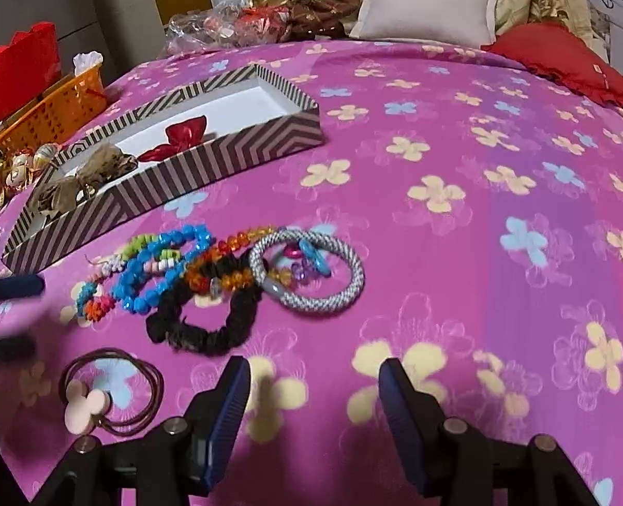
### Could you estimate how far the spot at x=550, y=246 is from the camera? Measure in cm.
16.8cm

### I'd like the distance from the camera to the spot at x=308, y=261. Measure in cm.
17.3cm

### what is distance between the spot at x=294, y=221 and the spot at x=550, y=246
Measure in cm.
17.6cm

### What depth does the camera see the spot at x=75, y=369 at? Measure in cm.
15.1cm

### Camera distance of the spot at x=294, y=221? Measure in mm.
209mm

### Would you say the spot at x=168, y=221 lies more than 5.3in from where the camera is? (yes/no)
Yes

